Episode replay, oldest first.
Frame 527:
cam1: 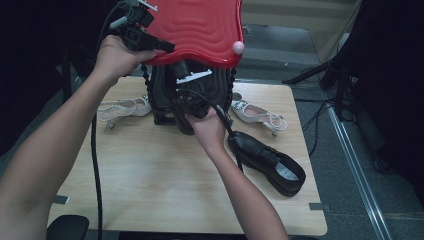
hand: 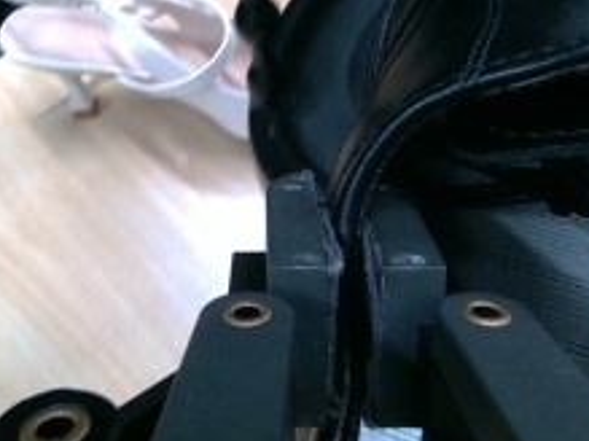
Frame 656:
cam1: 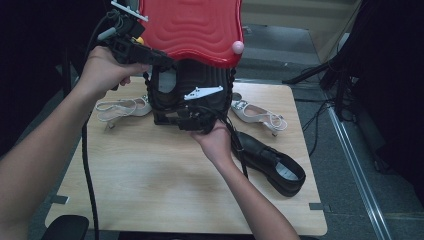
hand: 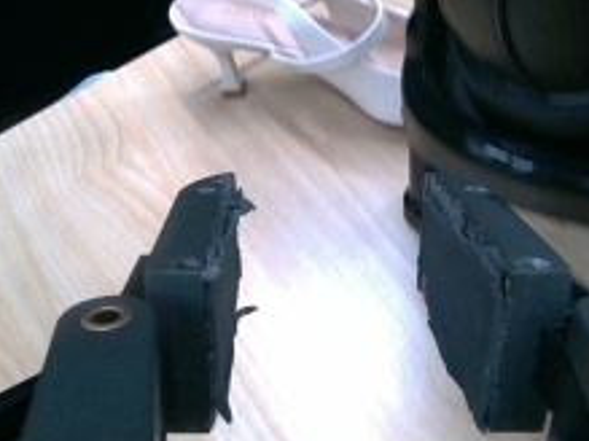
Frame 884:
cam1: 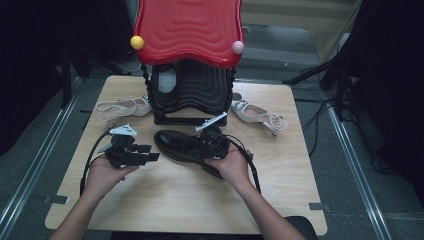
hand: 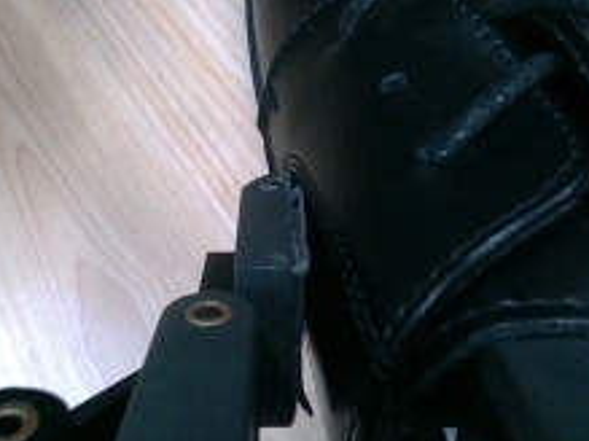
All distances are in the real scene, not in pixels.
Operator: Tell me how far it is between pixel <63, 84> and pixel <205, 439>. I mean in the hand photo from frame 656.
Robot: 42.9 inches
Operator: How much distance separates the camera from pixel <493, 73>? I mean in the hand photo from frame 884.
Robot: 3.4 inches
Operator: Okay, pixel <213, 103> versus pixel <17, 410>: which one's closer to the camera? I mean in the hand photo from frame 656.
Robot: pixel <17, 410>
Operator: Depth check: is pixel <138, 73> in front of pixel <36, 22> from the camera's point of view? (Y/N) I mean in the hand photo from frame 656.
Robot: Y
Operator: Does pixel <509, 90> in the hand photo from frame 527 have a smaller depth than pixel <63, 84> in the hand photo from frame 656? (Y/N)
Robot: Y
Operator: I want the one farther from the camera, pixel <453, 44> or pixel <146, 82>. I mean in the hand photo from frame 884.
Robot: pixel <146, 82>
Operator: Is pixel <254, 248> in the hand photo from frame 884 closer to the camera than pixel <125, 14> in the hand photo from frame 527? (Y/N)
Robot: Y
